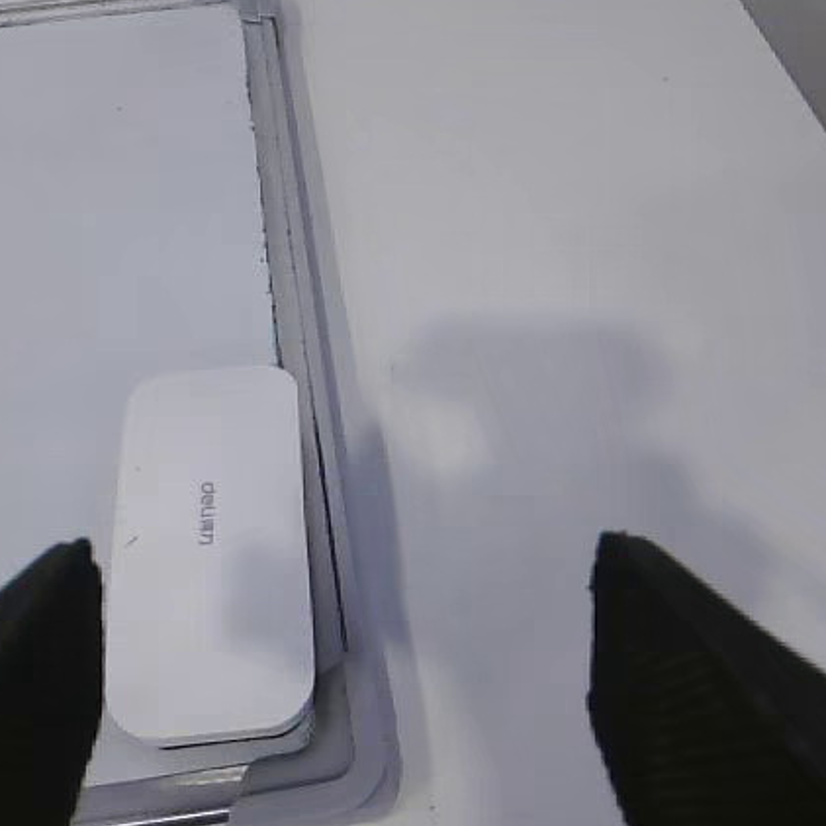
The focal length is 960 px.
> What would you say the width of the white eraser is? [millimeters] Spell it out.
sixty-one millimetres
